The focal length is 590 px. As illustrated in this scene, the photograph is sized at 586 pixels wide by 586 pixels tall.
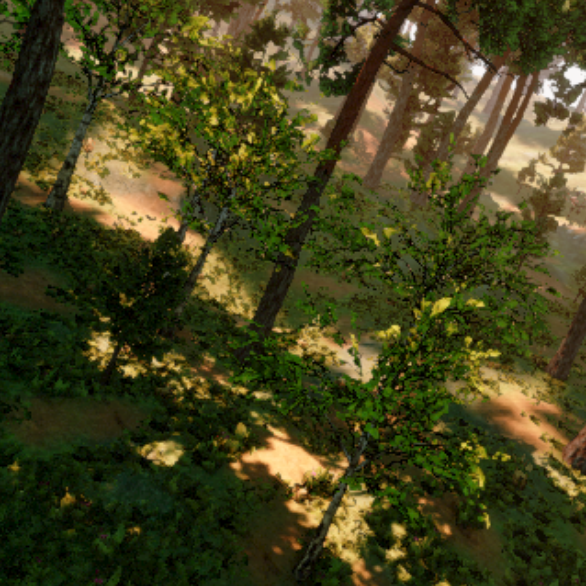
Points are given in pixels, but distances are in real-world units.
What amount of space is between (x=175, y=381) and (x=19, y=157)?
617 centimetres

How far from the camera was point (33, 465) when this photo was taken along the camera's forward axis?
11157mm

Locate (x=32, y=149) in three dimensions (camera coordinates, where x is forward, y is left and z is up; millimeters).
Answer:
(25613, 10094, 5918)

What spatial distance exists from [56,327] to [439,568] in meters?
10.2

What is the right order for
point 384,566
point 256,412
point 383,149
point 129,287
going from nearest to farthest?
point 384,566, point 129,287, point 256,412, point 383,149

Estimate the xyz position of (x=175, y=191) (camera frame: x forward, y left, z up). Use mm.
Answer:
(27142, 4892, 4605)

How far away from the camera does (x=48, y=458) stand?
11406mm

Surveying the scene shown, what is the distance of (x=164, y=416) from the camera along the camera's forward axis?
13.4m

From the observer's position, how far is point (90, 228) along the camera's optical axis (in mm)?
21871

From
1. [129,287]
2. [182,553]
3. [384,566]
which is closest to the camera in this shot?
[182,553]

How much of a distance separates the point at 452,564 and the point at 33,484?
7717 mm

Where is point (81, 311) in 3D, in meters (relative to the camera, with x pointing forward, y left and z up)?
(16.57, 5.20, -0.36)

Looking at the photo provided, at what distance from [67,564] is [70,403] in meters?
3.87

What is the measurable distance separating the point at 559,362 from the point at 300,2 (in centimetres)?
5672

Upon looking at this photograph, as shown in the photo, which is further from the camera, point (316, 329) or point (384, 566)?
point (316, 329)

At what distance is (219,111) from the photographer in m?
18.7

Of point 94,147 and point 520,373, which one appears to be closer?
point 520,373

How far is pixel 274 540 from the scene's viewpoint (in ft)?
36.7

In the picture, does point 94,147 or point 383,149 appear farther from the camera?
point 383,149

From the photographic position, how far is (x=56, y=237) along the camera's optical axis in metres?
19.9

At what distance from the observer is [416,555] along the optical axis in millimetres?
11658

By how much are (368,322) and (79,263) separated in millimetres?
11150

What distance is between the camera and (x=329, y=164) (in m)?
16.7
